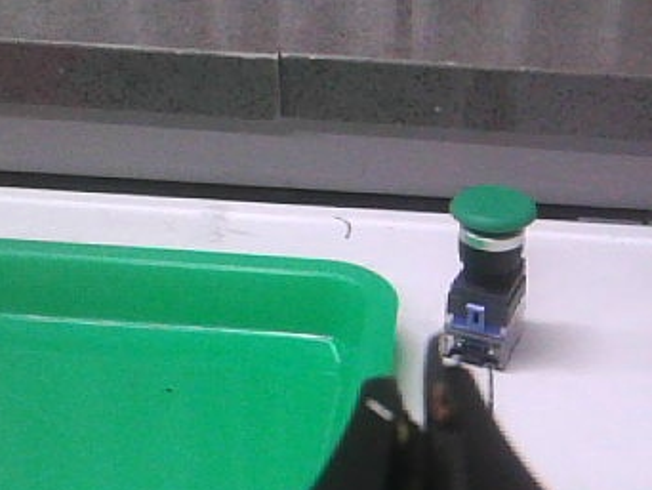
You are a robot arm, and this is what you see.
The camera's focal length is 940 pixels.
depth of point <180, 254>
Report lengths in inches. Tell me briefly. The depth is 17.9 inches.
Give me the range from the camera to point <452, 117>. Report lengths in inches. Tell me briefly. Maybe 20.7 inches.
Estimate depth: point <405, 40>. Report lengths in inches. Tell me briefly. 21.8 inches from the camera.
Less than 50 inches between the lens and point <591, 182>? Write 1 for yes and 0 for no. 1
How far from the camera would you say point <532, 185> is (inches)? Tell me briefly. I'd say 21.8 inches.
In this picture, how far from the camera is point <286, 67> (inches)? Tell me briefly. About 20.8 inches.
